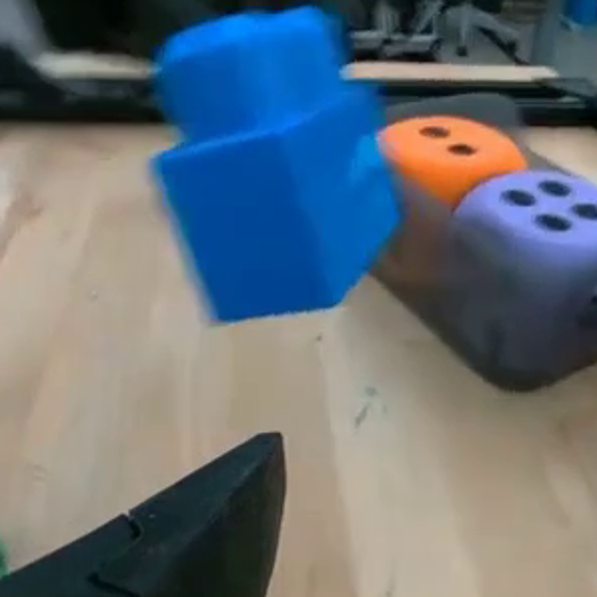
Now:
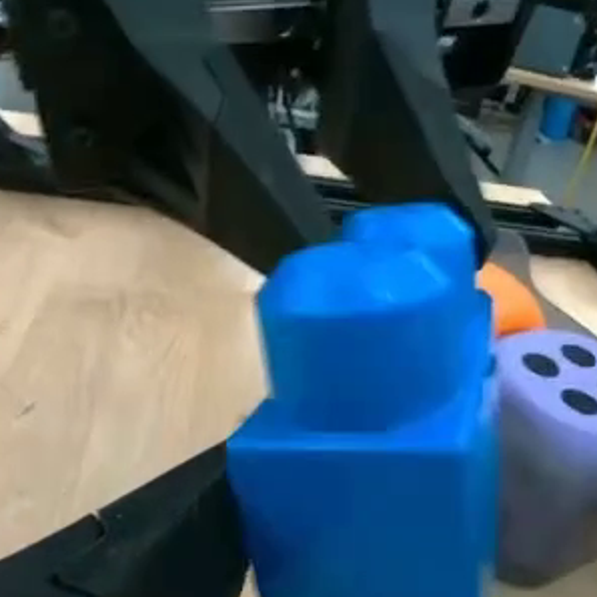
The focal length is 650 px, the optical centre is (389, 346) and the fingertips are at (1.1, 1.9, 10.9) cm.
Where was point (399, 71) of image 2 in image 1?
out of view
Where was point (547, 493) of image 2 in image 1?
[526, 300]
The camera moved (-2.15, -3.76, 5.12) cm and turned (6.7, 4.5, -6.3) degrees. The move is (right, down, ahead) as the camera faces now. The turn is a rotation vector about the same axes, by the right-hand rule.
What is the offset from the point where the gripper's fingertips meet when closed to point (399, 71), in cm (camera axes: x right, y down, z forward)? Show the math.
Match in image 1: out of view, so can't triangulate
Estimated depth ≈ 13.1 cm
Right of the camera = (x - centre x) × depth / focal length = (399 - 389) × 13.1 / 650 = 0.2 cm
Down from the camera = (y - centre y) × depth / focal length = (71 - 346) × 13.1 / 650 = -5.5 cm
Offset = (right, down, depth) - fingertips = (0.2, -5.5, 13.1) - (1.1, 1.9, 10.9) = (-0.9, -7.4, 2.2) cm
Between the fingers? no
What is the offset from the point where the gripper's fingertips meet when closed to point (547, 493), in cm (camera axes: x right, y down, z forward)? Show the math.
Match in image 1: (526, 300)
Lens distortion: small
Without the rotation = (526, 300) rotated by (-6.7, -4.5, 6.3) degrees = (473, 388)
Shift in y = 388 - 493 = -105 px
Pixels from centre = 388 - 346 = 42 px
Depth = (focal length × move down - pixels from centre × move ahead) / shift = (650 × (-3.76) - 42 × 5.12) / (-105) = (-2444 - 215.04) / (-105) = -2659.04 / (-105) = 25.3 cm
Right of the camera = (x - centre x) × depth / focal length = (547 - 389) × 25.3 / 650 = 6.1 cm
Down from the camera = (y - centre y) × depth / focal length = (493 - 346) × 25.3 / 650 = 5.7 cm
Offset = (right, down, depth) - fingertips = (6.1, 5.7, 25.3) - (1.1, 1.9, 10.9) = (5.0, 3.8, 14.4) cm
Between the fingers? no
